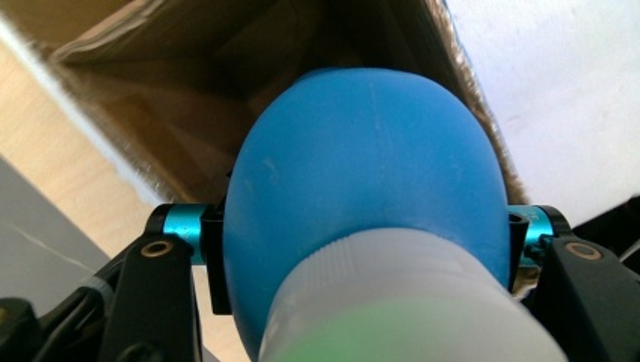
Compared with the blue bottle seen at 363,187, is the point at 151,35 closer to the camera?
Nope
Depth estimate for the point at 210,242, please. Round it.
The camera is 0.09 metres from the point at 210,242.
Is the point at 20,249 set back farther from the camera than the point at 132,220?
Yep
